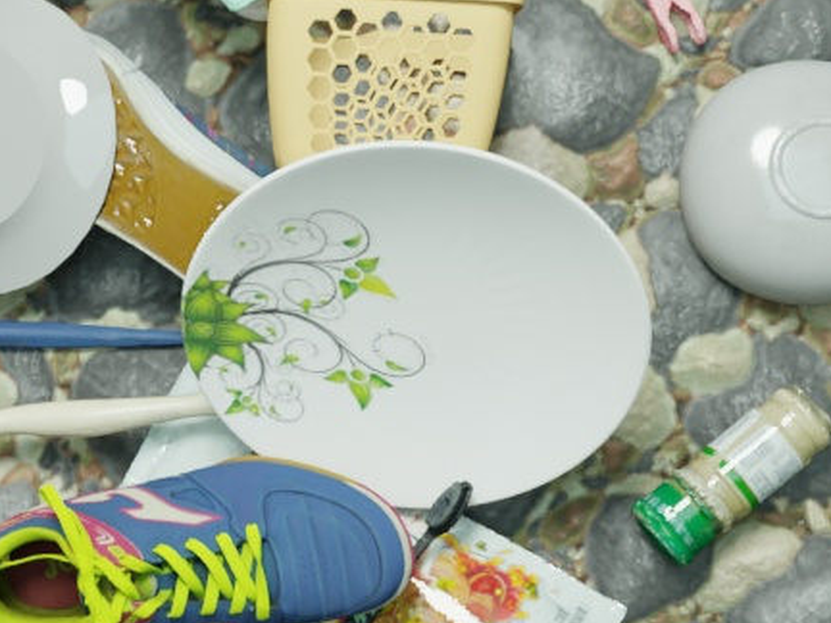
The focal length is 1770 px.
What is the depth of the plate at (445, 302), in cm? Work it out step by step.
Opposite edges: (183, 325), (652, 325)
Real size: about 23.4 cm
Size in pixels = 652 - 183 = 469 px
Depth = focal length * real size / size in pixels = 1770 * 23.4 / 469 = 88.3 cm
